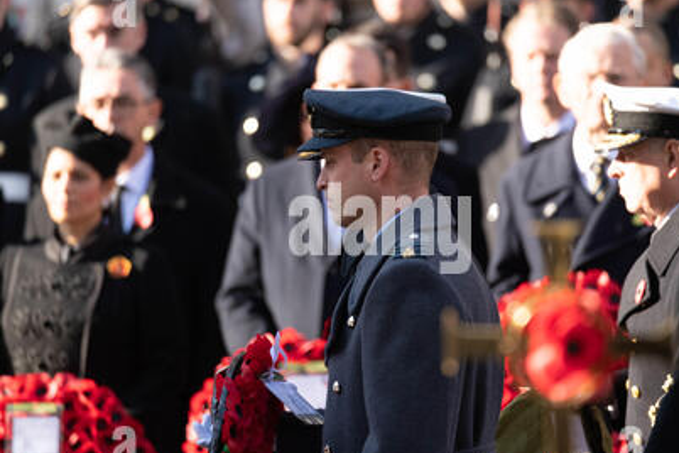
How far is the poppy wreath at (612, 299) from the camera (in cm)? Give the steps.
Opposite edges: (504, 380), (620, 287)
Physical size ≈ 31.8 cm
Size in the image = √((620 − 504)² + (380 − 287)²) = 149 px
Focal length ≈ 3330 px
Distance = focal length × physical size / size in the image = 3330 × 31.8 / 149 = 710.7 cm
